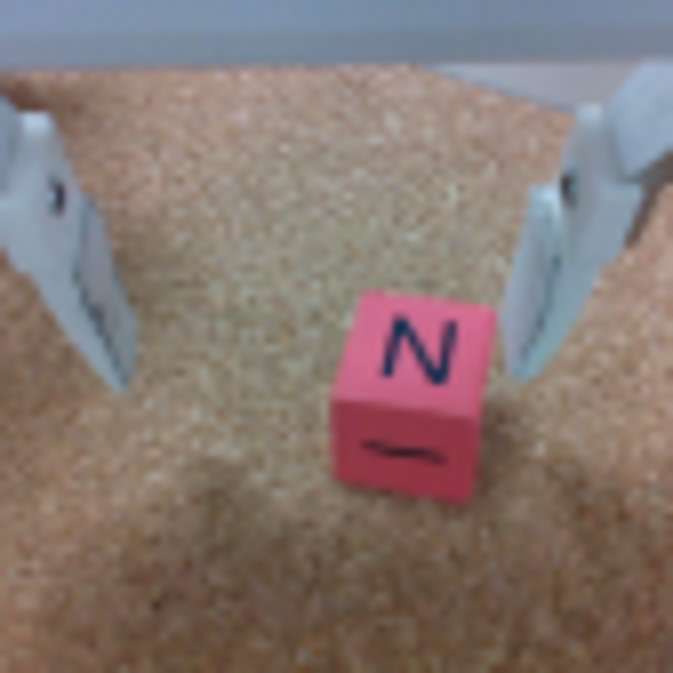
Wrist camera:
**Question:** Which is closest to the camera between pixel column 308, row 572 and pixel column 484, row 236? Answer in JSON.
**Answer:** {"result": "pixel column 308, row 572"}

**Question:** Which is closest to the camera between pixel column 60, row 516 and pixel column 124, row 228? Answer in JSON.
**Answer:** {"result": "pixel column 60, row 516"}

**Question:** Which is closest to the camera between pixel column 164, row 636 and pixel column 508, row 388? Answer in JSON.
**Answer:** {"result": "pixel column 164, row 636"}

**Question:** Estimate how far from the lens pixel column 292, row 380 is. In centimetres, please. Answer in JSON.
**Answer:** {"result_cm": 23.4}

